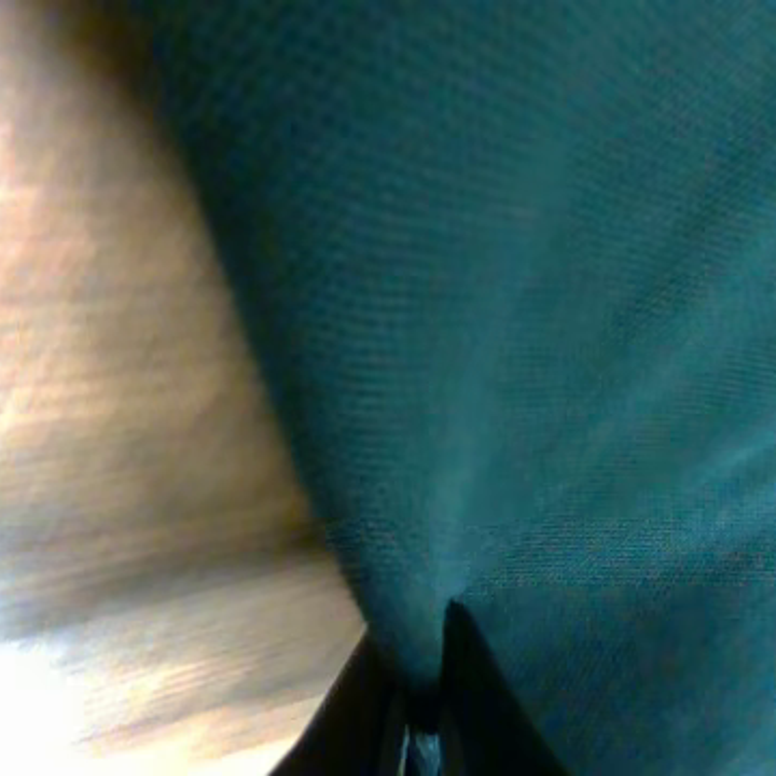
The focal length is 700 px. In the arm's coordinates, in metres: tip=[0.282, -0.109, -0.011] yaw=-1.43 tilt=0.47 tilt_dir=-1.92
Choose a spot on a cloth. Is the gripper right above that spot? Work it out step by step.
Cloth: pixel (671, 259)
Spot straight below the gripper: (400, 591)
Gap right in the image ~ 0.042 m
Gap up in the image ~ 0.041 m
Image right, in the arm's axes = (cos(yaw), sin(yaw)) = (cos(-1.43), sin(-1.43)) = (0.140, -0.990)
Image up, in the arm's axes = (-sin(yaw), cos(yaw)) = (0.990, 0.140)
Move = gap right * image right + gap up * image up = 0.042 * (0.140, -0.990) + 0.041 * (0.990, 0.140) = (0.046, -0.036) m
New position = tip + move = (0.282, -0.109) + (0.046, -0.036) = (0.328, -0.145) m
Distance to move = sqrt(0.046**2 + (-0.036)**2) = 0.058 m
Lined up (within 0.02 m)? 0.058 >= 0.02, so no
